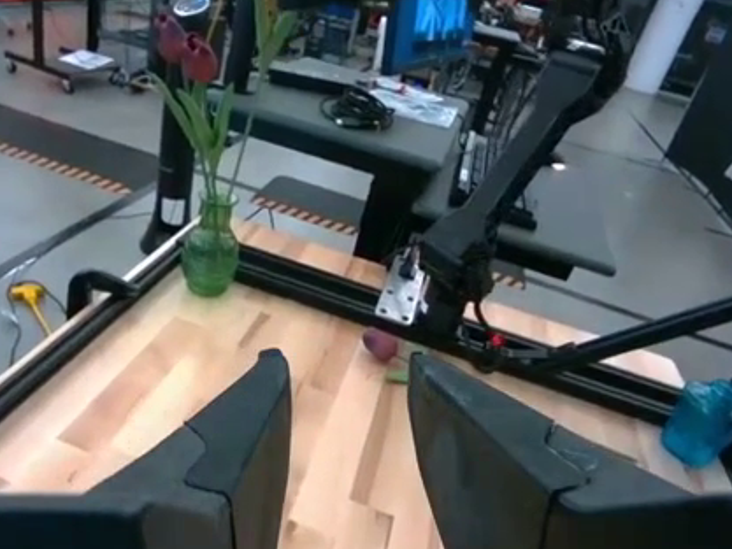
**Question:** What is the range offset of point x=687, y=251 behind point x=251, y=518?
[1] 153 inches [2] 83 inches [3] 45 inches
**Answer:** [1]

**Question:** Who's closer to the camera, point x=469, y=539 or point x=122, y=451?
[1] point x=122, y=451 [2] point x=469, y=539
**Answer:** [2]

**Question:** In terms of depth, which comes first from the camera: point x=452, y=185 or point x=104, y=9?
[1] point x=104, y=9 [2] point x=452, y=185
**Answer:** [2]

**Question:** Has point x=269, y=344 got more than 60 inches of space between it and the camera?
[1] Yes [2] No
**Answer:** [2]

